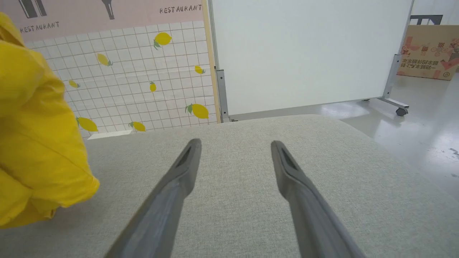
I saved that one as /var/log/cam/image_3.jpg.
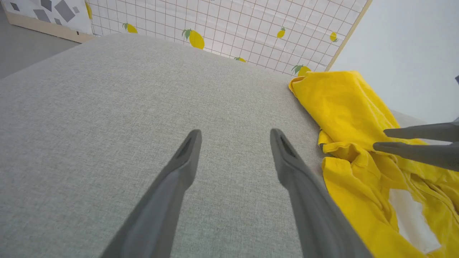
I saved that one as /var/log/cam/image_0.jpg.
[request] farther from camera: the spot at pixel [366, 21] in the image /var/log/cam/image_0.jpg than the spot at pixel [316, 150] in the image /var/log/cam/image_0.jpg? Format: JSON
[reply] {"result": true}
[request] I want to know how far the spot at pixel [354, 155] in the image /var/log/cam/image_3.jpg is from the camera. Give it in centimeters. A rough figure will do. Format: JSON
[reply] {"result_cm": 30}
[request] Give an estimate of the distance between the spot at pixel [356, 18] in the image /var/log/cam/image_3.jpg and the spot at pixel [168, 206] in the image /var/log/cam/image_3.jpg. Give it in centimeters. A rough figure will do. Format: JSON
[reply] {"result_cm": 131}
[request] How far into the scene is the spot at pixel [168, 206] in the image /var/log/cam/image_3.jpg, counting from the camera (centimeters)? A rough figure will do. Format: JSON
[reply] {"result_cm": 7}
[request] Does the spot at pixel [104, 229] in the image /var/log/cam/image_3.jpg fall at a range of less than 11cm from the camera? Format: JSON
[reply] {"result": false}
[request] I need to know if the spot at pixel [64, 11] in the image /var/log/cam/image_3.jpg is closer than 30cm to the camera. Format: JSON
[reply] {"result": false}
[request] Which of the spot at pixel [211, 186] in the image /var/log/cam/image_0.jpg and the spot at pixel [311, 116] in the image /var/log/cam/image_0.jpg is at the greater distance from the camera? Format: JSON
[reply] {"result": "spot at pixel [311, 116] in the image /var/log/cam/image_0.jpg"}
